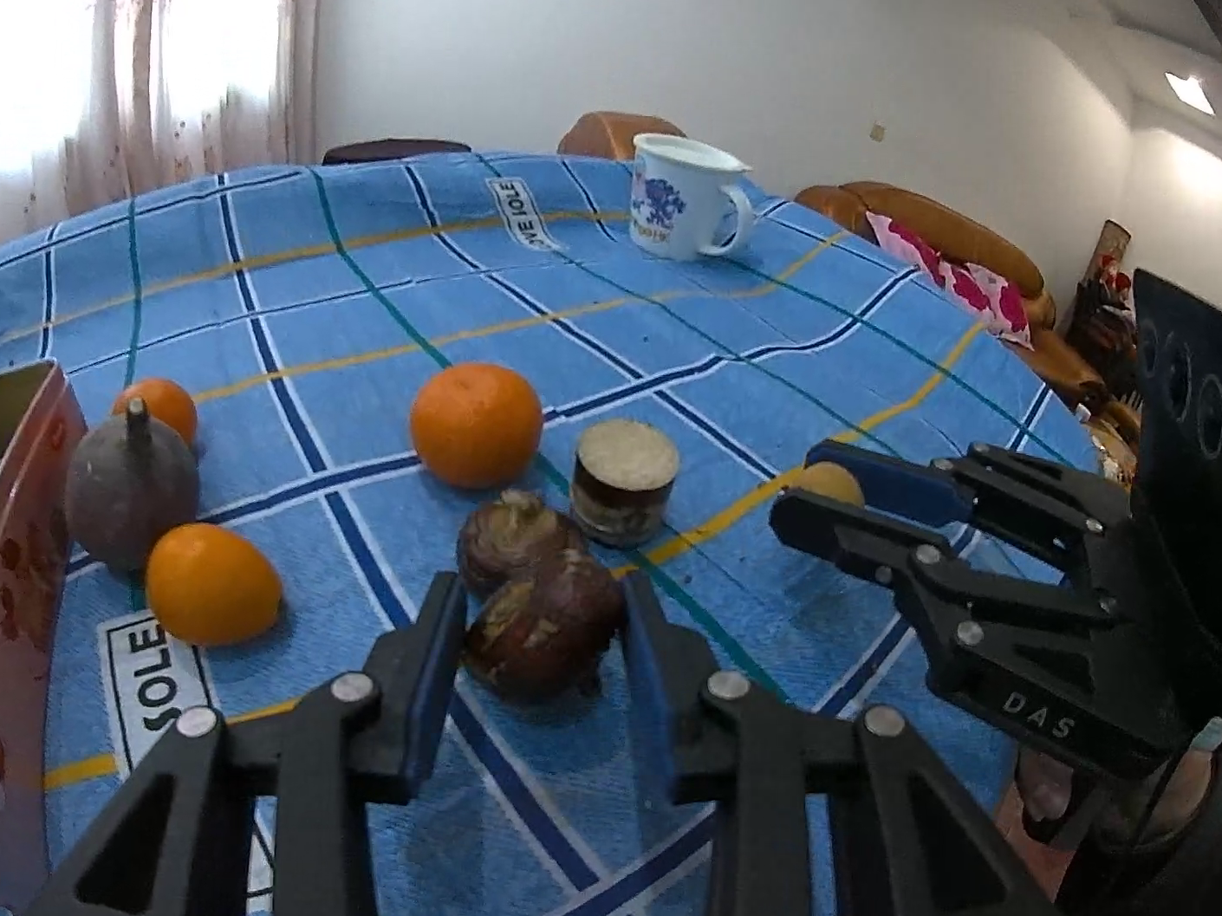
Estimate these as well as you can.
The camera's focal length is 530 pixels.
[request] Looking from the bottom of the picture upward, is the dark brown wrinkled fruit at (x=538, y=639) seen later than the small orange at (x=476, y=417)?
A) yes B) no
[reply] B
[request] Interpolating halfway from the small orange at (x=476, y=417) toward the small yellow fruit at (x=827, y=479), is the new point to the right or left of where you started?
A) right B) left
[reply] A
[request] If an editor dragged the two together until they overlapped, respecting occlusion by depth, which of the dark brown wrinkled fruit at (x=538, y=639) or the small orange at (x=476, y=417) would get covered?
A) the dark brown wrinkled fruit B) the small orange
[reply] B
[request] Is it untrue that the small yellow fruit at (x=827, y=479) is not left of the dark brown wrinkled fruit at (x=538, y=639)?
A) yes B) no
[reply] B
